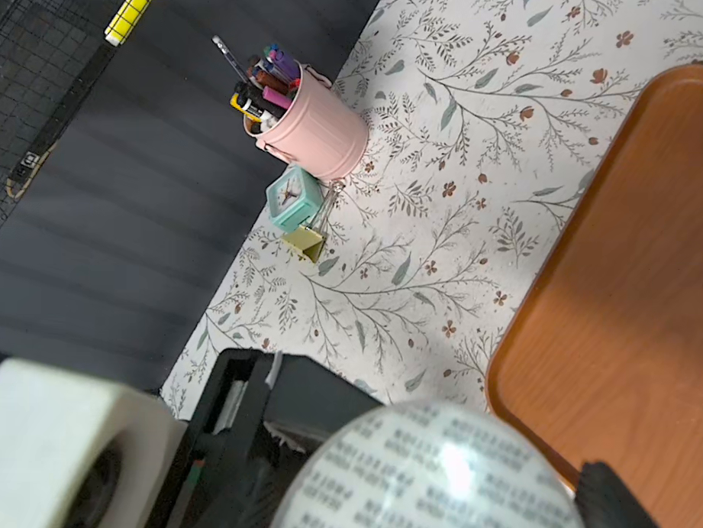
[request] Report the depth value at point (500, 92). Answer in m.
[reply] 0.503 m
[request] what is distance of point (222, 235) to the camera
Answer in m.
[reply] 0.776 m
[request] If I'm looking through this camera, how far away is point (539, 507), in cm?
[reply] 7.4 cm
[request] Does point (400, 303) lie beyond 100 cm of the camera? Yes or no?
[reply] No
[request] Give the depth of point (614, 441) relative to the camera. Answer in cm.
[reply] 33.5 cm
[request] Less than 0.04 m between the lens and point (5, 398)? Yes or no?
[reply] No
